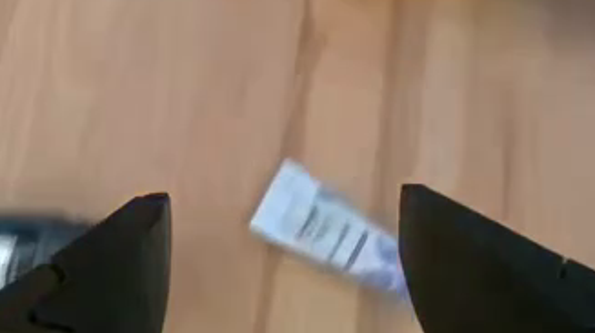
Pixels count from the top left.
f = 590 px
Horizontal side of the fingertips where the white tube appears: right
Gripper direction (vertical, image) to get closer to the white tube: down.
